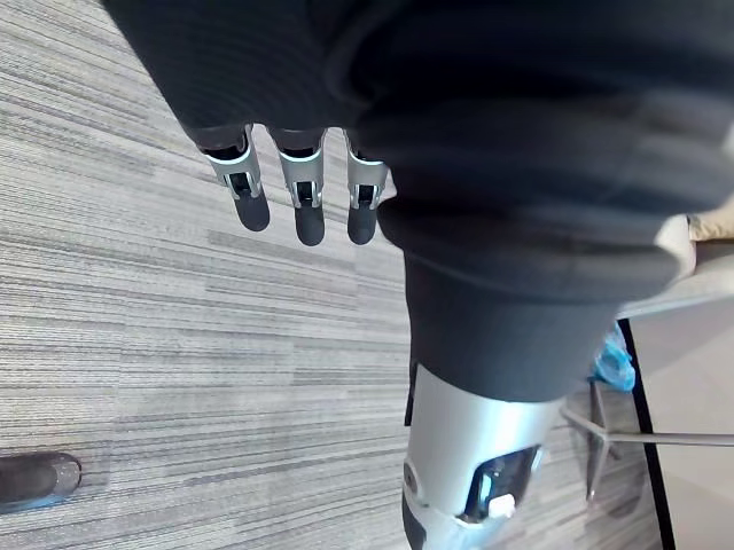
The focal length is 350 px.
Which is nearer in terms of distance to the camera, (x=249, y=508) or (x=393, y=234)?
(x=393, y=234)

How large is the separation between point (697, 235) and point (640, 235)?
1673mm

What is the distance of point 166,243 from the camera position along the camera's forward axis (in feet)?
1.972

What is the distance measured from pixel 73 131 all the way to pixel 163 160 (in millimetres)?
125

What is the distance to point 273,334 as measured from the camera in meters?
0.682

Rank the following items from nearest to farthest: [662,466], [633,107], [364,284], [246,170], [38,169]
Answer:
1. [633,107]
2. [246,170]
3. [38,169]
4. [364,284]
5. [662,466]

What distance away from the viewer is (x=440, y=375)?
0.241 ft

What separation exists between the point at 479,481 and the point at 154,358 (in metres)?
0.616

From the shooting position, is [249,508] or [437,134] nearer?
[437,134]

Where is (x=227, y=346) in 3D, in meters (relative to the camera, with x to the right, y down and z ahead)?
(-0.265, 0.108, 0.627)

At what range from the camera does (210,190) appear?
66.3 centimetres

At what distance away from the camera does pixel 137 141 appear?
0.604m

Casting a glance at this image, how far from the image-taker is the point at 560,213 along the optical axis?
0.053 meters

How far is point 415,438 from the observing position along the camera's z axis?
86 mm

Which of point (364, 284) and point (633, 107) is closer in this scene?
point (633, 107)

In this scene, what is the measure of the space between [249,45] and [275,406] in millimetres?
673

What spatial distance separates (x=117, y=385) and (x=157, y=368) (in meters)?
0.055

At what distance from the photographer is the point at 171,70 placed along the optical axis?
0.230ft

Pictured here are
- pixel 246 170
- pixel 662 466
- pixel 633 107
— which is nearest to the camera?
pixel 633 107

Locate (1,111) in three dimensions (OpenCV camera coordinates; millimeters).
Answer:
(-549, -258, 501)

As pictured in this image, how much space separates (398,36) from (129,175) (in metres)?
0.695

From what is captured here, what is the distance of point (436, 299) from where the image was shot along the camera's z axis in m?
0.067

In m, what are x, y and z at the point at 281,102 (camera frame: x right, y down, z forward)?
(-0.020, -0.039, 0.074)
